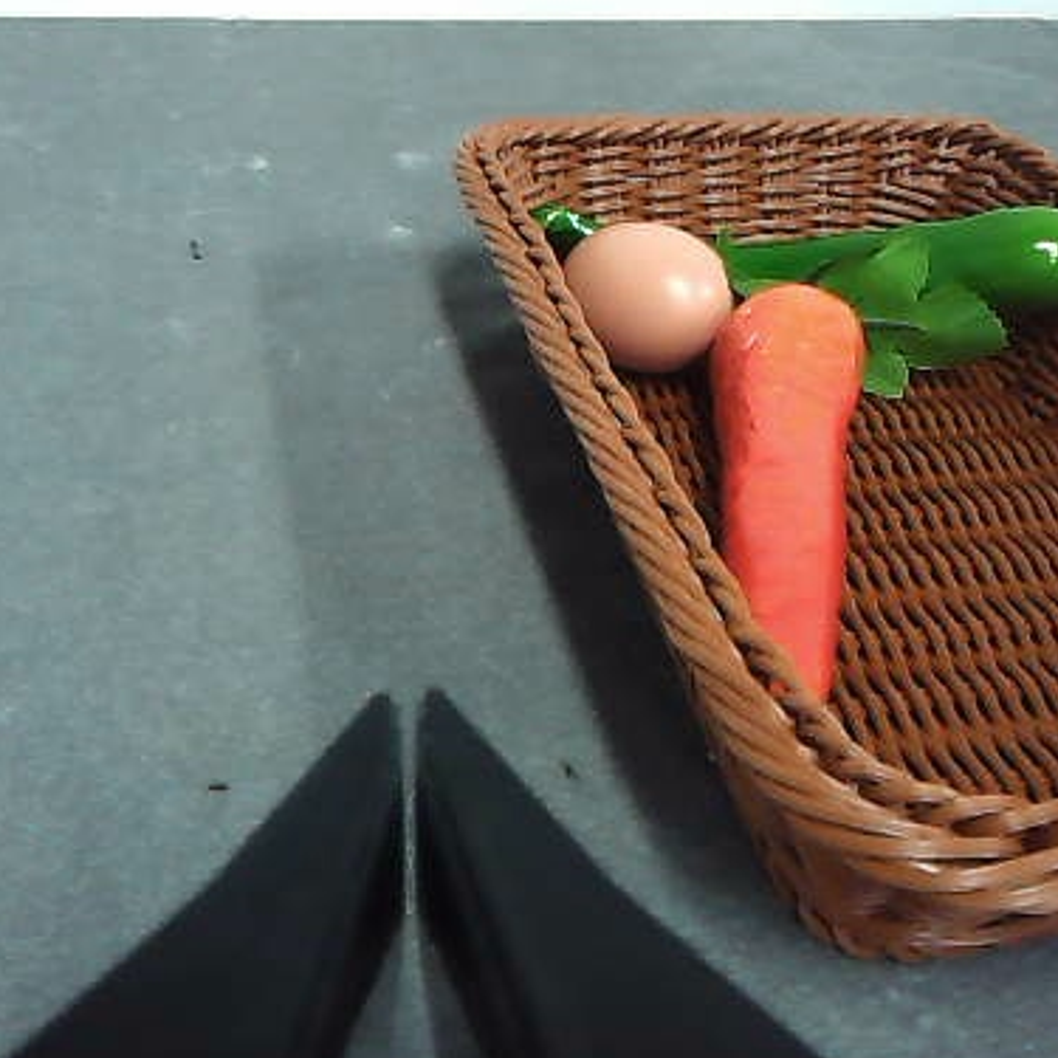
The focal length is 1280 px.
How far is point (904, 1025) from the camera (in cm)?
22.6
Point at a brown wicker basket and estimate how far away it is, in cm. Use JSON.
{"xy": [1050, 743], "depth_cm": 26.8}
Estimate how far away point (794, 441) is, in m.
0.302
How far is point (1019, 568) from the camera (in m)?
0.317
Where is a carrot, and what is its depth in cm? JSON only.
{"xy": [788, 362], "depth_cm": 32.2}
